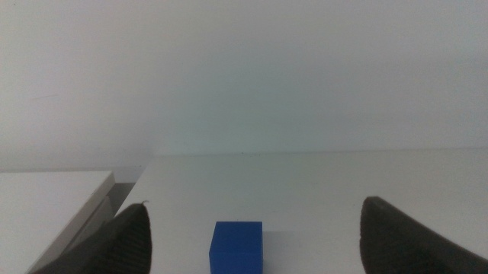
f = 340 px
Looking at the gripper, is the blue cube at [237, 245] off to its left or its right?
left
